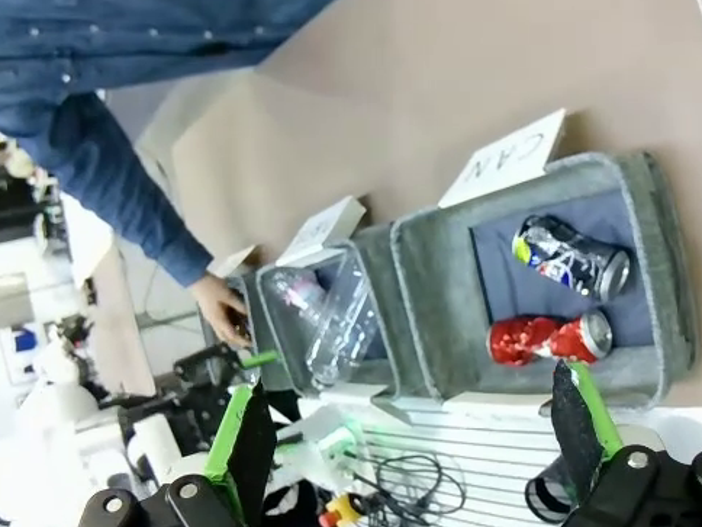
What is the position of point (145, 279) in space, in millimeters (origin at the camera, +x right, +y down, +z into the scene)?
(-1356, 104, 3304)

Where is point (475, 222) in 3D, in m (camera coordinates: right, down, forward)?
(0.145, -0.048, 0.606)

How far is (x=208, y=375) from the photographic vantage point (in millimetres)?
498

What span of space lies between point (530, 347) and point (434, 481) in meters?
0.573

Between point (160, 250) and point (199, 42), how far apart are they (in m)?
0.358

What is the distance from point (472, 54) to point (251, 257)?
0.631m

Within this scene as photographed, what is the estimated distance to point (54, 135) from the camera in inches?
28.31

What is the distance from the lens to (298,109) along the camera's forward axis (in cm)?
85.1

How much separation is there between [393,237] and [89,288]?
7.837 ft

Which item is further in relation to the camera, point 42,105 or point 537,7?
point 42,105

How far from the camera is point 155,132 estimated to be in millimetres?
3855

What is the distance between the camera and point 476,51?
22.29 inches

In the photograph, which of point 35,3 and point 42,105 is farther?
point 42,105

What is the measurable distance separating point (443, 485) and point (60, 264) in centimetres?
595.5

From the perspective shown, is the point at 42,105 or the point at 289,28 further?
the point at 289,28

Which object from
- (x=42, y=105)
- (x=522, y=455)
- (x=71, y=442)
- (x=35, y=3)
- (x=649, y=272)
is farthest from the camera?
(x=522, y=455)

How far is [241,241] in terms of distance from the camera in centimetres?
109.9

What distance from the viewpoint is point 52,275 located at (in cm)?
556.2

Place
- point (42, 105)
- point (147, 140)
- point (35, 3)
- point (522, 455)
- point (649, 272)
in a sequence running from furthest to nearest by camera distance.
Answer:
1. point (147, 140)
2. point (522, 455)
3. point (42, 105)
4. point (35, 3)
5. point (649, 272)

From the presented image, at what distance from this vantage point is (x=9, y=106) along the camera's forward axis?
610 millimetres

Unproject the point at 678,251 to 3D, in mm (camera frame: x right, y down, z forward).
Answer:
(295, -11, 413)

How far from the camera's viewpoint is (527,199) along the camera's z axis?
53.8 cm

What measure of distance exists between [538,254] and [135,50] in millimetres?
614
